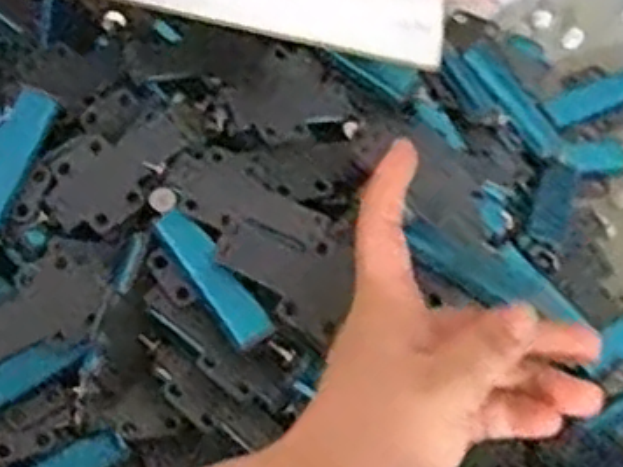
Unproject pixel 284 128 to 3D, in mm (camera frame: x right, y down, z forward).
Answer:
(-16, -53, 506)

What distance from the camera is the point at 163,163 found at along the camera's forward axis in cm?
47.5

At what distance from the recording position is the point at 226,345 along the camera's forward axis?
0.46 m

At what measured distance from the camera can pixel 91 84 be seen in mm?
495

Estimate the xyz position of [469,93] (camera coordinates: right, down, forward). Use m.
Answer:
(0.083, -0.078, 0.580)

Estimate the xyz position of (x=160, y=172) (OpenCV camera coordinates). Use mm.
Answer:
(-74, -30, 473)

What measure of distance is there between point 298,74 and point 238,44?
35mm

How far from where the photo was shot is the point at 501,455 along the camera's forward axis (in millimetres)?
495

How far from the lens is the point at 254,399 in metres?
0.45

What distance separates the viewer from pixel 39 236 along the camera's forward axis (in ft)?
1.54

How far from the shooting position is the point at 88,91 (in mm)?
491

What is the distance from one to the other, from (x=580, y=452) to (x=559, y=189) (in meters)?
0.15

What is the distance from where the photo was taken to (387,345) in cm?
37.5

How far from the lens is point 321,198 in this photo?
0.49 metres
